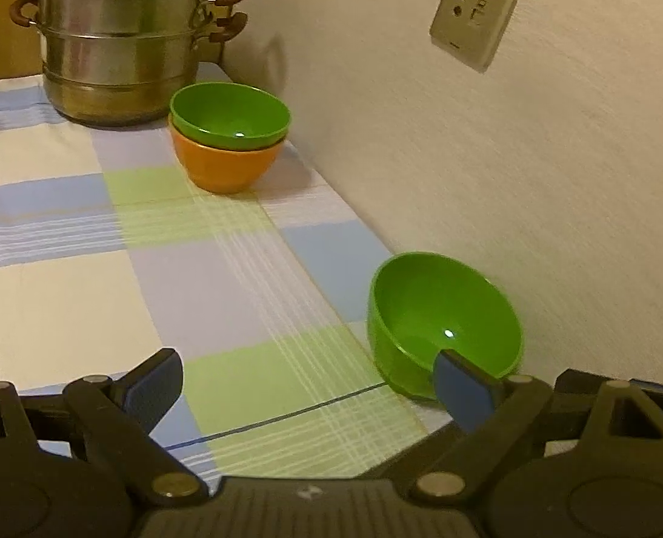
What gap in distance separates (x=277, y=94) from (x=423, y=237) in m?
0.376

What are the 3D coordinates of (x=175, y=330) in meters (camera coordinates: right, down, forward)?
(-0.137, 0.055, 0.381)

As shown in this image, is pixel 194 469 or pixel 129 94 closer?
pixel 194 469

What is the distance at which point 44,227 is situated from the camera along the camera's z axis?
41.6cm

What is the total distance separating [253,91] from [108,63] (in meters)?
0.204

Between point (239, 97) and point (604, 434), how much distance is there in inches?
22.88

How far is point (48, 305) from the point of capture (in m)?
0.353

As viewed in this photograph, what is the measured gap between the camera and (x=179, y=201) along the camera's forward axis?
51.0cm

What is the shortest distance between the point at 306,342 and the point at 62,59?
49.7cm

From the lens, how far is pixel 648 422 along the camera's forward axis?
0.075m

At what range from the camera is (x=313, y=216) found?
559mm

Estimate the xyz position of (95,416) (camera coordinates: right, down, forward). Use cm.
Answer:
(-4.6, 3.0, 7.7)

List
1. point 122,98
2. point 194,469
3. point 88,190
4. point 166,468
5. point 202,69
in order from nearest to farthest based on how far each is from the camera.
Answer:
point 166,468 → point 194,469 → point 88,190 → point 122,98 → point 202,69

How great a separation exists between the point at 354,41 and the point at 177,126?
254 mm

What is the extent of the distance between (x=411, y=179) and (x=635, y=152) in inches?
10.34

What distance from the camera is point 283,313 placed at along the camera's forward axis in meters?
0.433

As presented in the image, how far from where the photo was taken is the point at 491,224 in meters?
0.430

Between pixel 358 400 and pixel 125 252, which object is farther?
pixel 125 252

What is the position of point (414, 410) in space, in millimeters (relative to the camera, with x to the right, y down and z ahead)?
(75, 128, 388)

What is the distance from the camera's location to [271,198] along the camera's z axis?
0.564 meters

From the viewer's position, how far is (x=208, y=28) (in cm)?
57.4

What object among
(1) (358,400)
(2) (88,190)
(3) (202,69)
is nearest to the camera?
(1) (358,400)

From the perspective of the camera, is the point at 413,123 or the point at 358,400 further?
the point at 413,123
